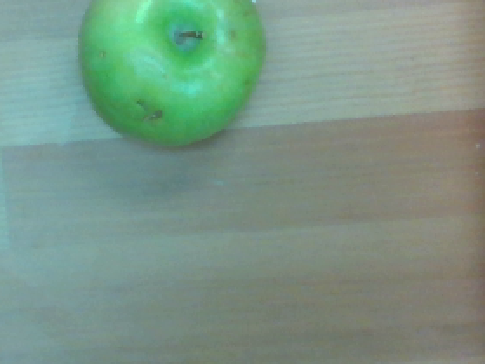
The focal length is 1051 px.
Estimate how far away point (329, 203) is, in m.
0.415
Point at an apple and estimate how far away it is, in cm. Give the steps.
Location: (173, 51)
Edge pixels: (79, 54), (263, 54)
Apparent span = 263 - 79 = 184 px
True span ≈ 6.8 cm
Distance from the camera = focal length × true span / apparent span = 1051 × 6.8 / 184 = 38.8 cm
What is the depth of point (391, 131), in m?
0.416
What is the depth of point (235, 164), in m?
0.417
